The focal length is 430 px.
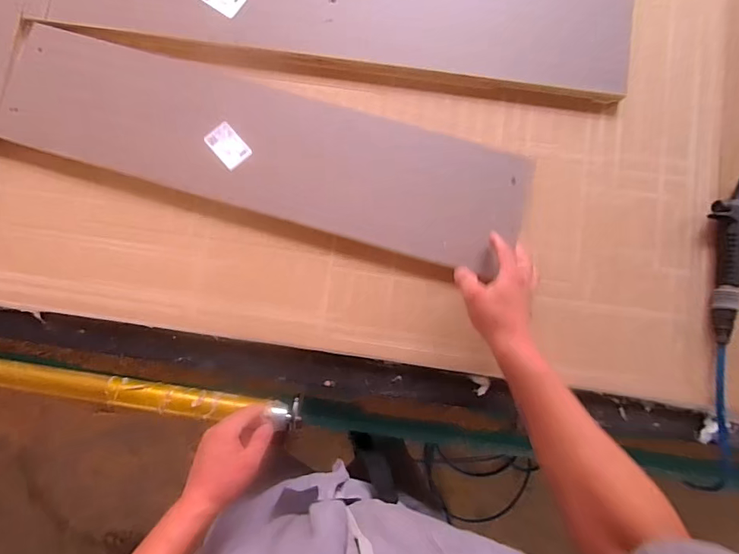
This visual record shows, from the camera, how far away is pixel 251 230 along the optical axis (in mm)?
610

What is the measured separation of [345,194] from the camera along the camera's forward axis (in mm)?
710

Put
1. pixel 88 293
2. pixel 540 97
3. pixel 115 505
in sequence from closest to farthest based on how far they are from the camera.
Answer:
pixel 88 293, pixel 540 97, pixel 115 505

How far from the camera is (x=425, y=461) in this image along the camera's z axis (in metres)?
1.404

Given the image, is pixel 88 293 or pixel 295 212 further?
pixel 295 212

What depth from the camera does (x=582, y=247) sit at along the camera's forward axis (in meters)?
0.644

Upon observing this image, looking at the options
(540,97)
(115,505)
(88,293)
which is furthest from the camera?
(115,505)

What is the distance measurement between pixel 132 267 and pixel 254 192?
0.228 metres

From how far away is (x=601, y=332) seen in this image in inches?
25.33

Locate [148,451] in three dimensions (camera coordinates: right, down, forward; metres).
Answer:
(-0.777, 0.610, 1.459)

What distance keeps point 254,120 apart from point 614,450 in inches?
24.73

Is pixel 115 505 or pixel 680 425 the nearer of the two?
pixel 680 425

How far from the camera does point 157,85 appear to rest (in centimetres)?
65.2

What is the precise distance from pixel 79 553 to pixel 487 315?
1.686 metres

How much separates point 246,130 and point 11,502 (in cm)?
155.8

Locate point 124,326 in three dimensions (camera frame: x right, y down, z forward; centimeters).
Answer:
(-35.2, 7.1, 59.6)

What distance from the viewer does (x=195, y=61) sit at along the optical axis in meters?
0.648

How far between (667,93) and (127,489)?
1.798 meters

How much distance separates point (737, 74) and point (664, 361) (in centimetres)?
44.8

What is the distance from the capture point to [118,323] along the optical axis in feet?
1.950

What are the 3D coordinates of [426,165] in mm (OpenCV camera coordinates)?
(83, -168, 663)

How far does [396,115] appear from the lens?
0.650 m

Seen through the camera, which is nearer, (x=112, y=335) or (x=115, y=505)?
(x=112, y=335)
